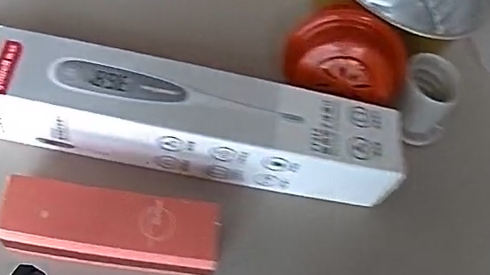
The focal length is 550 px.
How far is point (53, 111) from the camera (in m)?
0.16
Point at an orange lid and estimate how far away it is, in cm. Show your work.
Location: (345, 54)
Edges: (287, 36), (406, 64)
Size in pixels = √((406 - 287)² + (64 - 36)²) = 122 px
Physical size ≈ 4.3 cm
Depth = focal length × physical size / size in pixels = 550 × 4.3 / 122 = 19.4 cm
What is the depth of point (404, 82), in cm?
19.9
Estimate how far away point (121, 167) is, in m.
0.18
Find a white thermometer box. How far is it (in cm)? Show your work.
Location: (171, 117)
Edges: (150, 169), (172, 60)
Size in pixels = √((172 - 150)² + (169 - 60)²) = 111 px
Physical size ≈ 3.6 cm
Depth = focal length × physical size / size in pixels = 550 × 3.6 / 111 = 17.8 cm
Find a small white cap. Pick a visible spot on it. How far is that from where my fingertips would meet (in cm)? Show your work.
Where the fingertips would meet: at (278, 273), depth ≈ 13.1 cm
Small white cap: at (431, 96), depth ≈ 21.2 cm
Ahead = object depth - fingertip depth = 21.2 - 13.1 = 8.1 cm
Right of the fingertips ≈ 6.0 cm
Down from the fingertips ≈ -4.8 cm
Straight-line distance = √(ahead² + right² + down²) = √(8.1² + 6.0² + (-4.8)²) = 11.2 cm
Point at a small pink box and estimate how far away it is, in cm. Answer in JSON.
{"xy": [110, 225], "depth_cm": 15.0}
